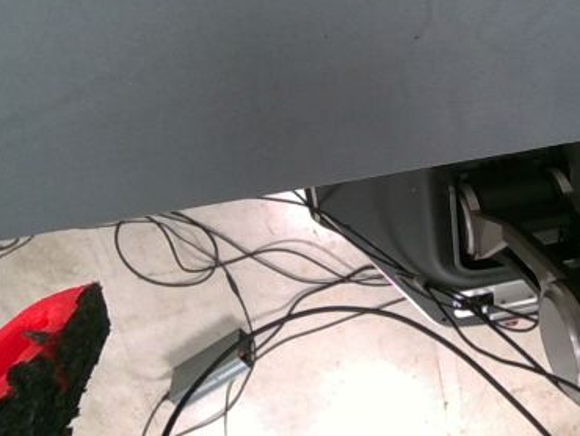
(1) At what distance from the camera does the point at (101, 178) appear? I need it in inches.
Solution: Approximately 11.9 inches.
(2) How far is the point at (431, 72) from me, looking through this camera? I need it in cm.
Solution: Approximately 27.9 centimetres.
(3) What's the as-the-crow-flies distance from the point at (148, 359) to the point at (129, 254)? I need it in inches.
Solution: Approximately 13.5 inches.
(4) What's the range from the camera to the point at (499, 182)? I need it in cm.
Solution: Approximately 97.5 centimetres.
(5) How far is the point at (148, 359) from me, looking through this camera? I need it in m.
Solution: Approximately 1.720 metres.
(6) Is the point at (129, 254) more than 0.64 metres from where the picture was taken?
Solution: Yep.
